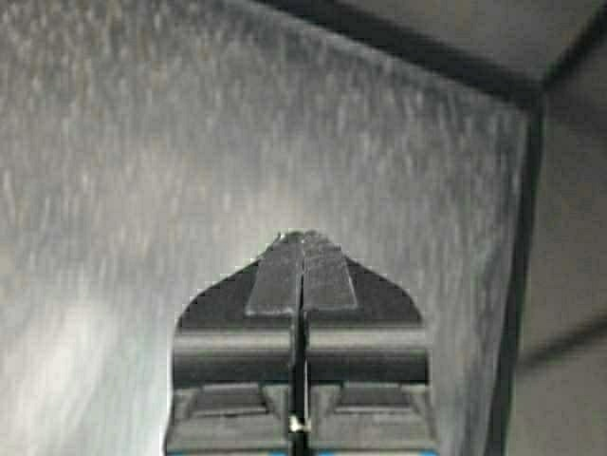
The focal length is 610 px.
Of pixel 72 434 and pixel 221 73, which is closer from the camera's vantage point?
pixel 72 434

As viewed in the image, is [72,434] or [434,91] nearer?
[72,434]

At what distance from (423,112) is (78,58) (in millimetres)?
723

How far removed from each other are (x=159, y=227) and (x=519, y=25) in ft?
2.467

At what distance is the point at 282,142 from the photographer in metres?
1.221

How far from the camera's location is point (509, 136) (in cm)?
133.9

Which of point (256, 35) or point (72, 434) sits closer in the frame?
point (72, 434)

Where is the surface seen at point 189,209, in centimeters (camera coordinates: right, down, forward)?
(-26.1, -0.6, 111.3)

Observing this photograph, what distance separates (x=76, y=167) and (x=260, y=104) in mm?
379

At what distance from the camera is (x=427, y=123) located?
131.7 centimetres

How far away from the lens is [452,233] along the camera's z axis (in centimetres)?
120.7

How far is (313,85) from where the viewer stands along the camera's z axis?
4.267ft

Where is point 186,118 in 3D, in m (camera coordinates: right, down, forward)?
(-0.287, -0.187, 1.199)

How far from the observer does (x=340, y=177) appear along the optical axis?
1212mm

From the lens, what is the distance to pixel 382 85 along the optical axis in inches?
52.72

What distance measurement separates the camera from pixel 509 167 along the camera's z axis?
130.8cm

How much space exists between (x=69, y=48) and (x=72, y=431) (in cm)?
74.0

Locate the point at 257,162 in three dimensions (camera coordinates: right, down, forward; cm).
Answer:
(-14.5, -9.8, 118.8)

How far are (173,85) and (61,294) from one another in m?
0.472

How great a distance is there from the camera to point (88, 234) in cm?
105.3

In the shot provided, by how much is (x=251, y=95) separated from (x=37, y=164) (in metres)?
0.431
